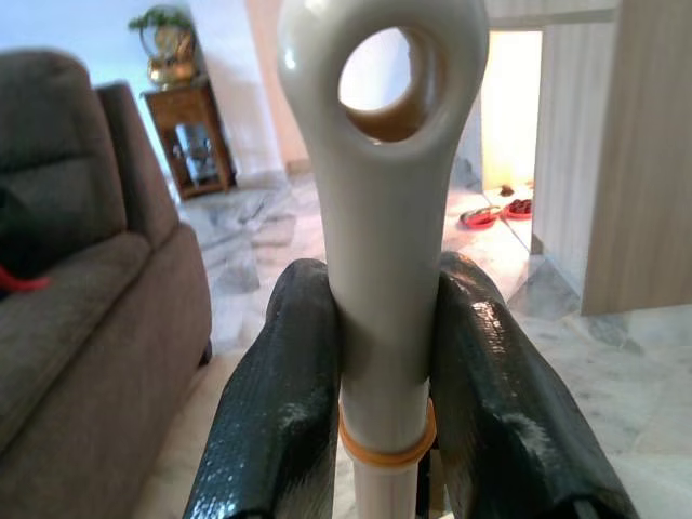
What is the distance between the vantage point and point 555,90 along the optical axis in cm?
133.3

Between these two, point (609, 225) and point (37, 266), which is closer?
point (37, 266)

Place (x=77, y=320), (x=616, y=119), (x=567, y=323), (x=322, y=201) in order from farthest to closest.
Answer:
1. (x=567, y=323)
2. (x=616, y=119)
3. (x=77, y=320)
4. (x=322, y=201)

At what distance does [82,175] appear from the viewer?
938 mm

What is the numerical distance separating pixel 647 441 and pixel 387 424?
1131 millimetres

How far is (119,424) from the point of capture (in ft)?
2.92

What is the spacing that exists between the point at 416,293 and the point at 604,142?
1.23 meters

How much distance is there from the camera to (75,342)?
853 mm

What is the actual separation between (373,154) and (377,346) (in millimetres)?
37

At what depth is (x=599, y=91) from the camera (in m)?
1.09

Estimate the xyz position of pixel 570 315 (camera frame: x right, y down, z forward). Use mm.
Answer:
(682, 174, 1368)

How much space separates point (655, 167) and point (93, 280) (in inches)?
52.70

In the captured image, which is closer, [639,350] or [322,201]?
[322,201]

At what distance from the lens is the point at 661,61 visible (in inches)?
38.92

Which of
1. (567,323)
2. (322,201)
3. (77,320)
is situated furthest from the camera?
(567,323)

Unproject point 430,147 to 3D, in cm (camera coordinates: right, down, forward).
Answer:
(1.2, -1.6, 6.4)

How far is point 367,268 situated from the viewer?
7.3 cm

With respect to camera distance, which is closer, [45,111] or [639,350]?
[45,111]

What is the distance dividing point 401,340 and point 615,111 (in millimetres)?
1213

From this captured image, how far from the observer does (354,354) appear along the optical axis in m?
0.09

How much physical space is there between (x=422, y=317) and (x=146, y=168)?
118.3 centimetres

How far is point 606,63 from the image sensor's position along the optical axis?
1043 millimetres

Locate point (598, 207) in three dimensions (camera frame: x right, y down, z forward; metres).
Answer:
(0.664, -0.139, 1.180)
